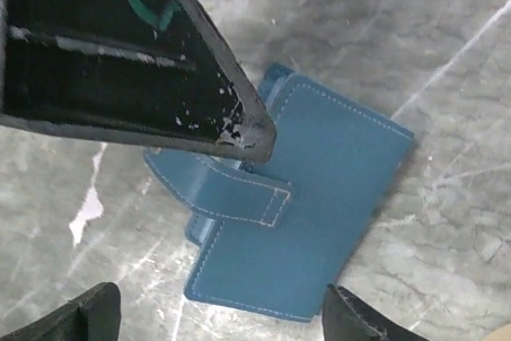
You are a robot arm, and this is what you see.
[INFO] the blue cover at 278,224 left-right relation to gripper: right
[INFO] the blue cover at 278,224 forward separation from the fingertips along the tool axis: 2 inches
